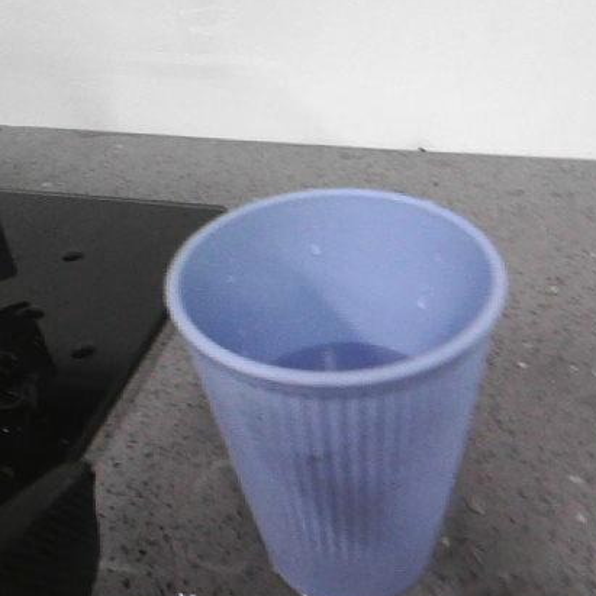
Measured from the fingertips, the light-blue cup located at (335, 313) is 12 cm away.
